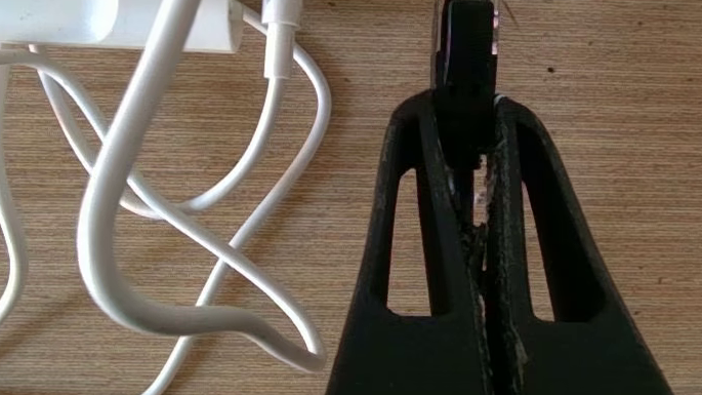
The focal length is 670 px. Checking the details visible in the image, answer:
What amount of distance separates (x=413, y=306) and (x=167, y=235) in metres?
0.064

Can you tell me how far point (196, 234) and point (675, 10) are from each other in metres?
0.131

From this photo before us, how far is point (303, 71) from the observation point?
0.168 metres

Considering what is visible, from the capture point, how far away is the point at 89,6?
14.1cm

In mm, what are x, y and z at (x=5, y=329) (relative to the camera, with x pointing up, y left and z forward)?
(-32, 84, 174)

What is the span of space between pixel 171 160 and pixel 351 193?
4.6 cm

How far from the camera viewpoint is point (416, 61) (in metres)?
0.167

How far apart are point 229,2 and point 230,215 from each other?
0.179ft

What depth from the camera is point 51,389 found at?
173 mm

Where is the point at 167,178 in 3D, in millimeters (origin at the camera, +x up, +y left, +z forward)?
(5, 45, 171)

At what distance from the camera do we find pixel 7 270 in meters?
0.173

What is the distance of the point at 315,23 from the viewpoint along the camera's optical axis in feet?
0.550

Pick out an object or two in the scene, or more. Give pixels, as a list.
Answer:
- ethernet cable (466, 44)

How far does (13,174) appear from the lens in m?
0.172

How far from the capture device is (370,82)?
16.7 cm
